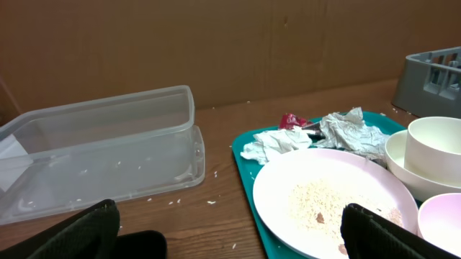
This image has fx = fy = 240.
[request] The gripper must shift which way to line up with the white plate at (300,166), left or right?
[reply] right
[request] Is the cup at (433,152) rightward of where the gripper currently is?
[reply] yes
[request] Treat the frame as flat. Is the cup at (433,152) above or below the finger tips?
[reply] above
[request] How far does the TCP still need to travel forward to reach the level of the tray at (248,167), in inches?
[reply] 9.6 inches
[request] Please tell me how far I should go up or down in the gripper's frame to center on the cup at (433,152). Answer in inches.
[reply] down by 2.3 inches
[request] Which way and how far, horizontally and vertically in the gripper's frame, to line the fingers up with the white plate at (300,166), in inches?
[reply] right by 4.2 inches and down by 5.4 inches
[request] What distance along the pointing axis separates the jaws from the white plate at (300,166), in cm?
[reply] 22.7 centimetres
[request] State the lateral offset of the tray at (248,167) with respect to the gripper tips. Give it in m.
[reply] right by 0.029 metres
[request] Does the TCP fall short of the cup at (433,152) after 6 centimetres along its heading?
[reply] yes
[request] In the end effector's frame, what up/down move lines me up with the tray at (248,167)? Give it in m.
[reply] down by 0.150 metres
